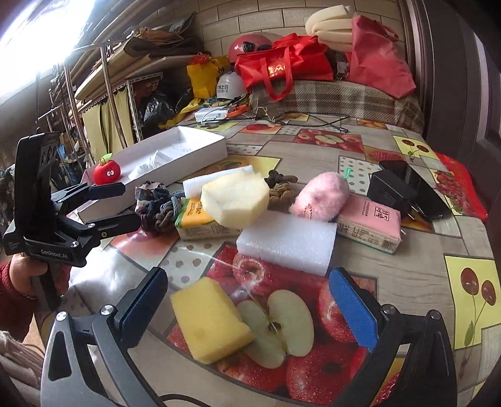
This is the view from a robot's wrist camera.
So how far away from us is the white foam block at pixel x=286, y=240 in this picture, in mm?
171
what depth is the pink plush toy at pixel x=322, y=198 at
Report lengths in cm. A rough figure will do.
17
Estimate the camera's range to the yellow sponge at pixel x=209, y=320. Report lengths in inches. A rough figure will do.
4
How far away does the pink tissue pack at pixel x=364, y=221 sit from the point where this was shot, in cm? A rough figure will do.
16
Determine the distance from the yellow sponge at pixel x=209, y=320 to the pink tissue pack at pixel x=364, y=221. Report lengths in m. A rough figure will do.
0.16
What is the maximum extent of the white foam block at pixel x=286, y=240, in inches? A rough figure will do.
3
